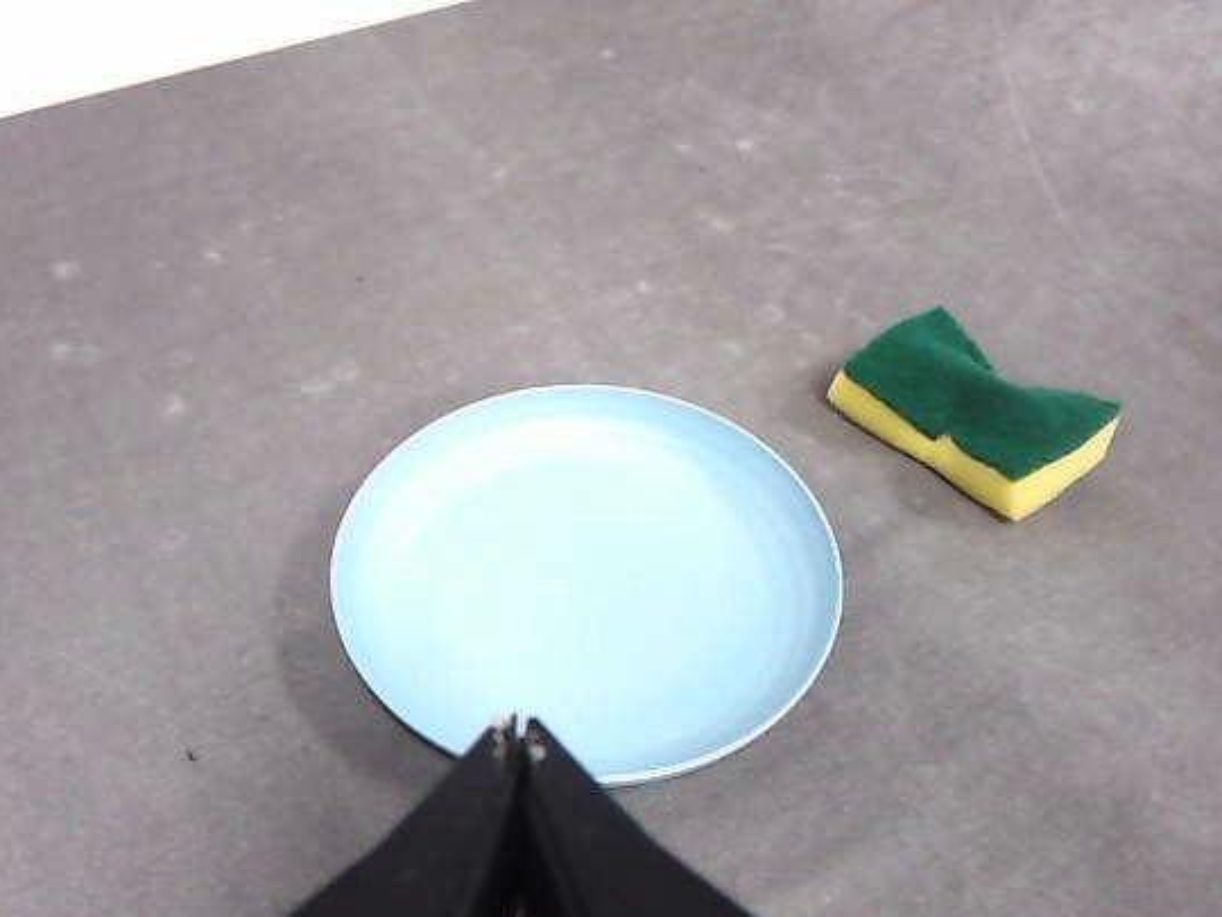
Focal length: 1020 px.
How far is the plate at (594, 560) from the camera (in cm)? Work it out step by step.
Actual size ≈ 20.0 cm
Edges: (337, 529), (836, 629)
Size in the image = √((836 − 337)² + (629 − 529)²) = 509 px
Depth = focal length × actual size / size in the image = 1020 × 20.0 / 509 = 40.1 cm
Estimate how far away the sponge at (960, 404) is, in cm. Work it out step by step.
Actual size ≈ 10.7 cm
Edges: (861, 351), (1084, 472)
Size in the image = √((1084 − 861)² + (472 − 351)²) = 254 px
Depth = focal length × actual size / size in the image = 1020 × 10.7 / 254 = 43.0 cm
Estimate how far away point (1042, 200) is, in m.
0.609
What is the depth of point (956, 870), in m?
0.352
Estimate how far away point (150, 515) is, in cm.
46.3
